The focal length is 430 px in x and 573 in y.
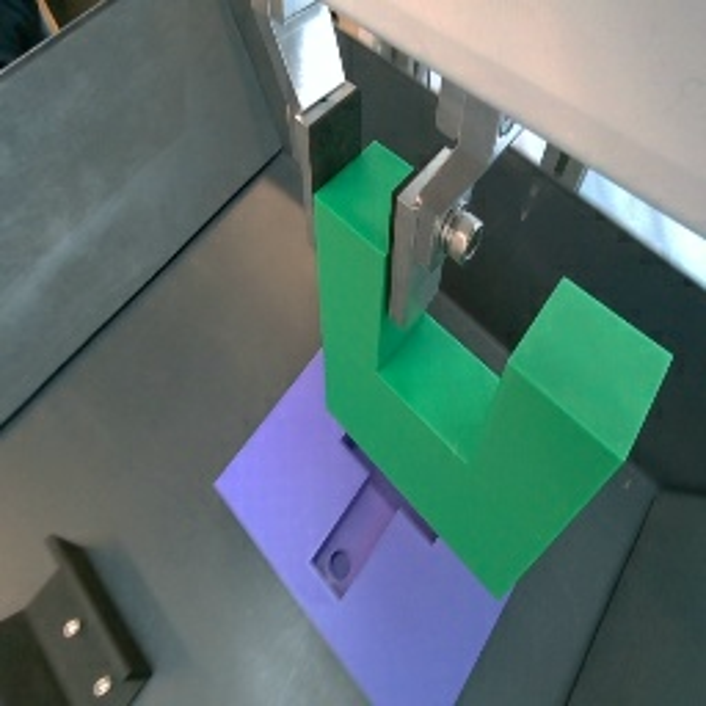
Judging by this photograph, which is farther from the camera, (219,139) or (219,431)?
(219,139)

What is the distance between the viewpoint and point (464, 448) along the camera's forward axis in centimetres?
14.9

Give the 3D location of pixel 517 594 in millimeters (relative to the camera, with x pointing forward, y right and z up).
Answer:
(388, 156, -165)

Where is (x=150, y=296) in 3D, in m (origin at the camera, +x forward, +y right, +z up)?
(0.519, -0.236, 0.051)

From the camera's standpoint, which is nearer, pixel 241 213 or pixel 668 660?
pixel 668 660

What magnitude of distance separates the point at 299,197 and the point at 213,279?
13.9 cm

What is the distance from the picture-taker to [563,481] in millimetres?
116

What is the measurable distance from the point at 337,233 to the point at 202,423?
0.365m

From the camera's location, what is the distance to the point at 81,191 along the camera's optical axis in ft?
1.583

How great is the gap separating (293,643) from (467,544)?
0.862 feet

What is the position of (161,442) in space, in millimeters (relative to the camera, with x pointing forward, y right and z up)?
(452, -194, -72)

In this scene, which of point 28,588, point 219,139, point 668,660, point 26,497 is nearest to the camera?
point 668,660

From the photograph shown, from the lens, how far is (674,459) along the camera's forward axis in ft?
1.280

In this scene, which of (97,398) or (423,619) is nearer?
(423,619)

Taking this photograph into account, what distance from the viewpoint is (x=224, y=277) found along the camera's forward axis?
0.526 metres

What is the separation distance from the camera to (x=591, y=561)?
39.6 centimetres

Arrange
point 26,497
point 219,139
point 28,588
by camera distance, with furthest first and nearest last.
point 219,139
point 26,497
point 28,588

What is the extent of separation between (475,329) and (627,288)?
16.4cm

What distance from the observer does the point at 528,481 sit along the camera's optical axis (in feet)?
0.420

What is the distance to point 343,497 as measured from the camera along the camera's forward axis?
37.2 cm

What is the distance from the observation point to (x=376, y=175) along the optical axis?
142mm

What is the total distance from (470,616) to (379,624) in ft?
0.234

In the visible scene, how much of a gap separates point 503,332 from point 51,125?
0.526 m
